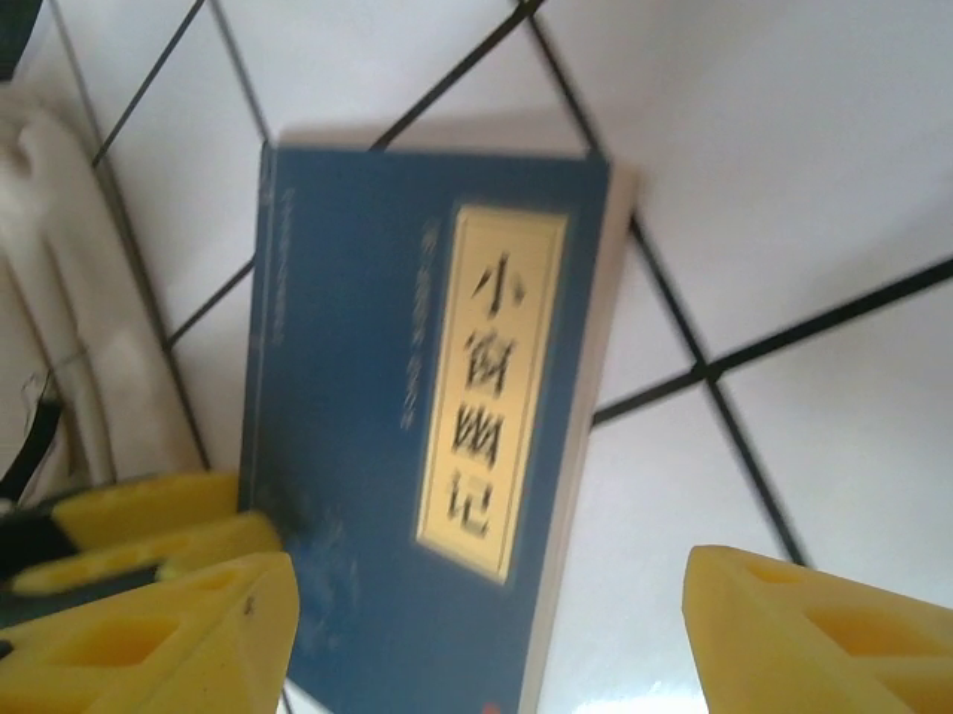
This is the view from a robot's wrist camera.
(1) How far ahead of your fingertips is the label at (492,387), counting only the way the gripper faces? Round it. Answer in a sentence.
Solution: The forward distance from the fingertips along the gripper's axis to the label at (492,387) is 6 cm.
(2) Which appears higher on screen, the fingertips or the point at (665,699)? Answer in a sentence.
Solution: In the 2D image, the fingertips appear higher than the point at (665,699).
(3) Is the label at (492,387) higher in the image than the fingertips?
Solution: Yes.
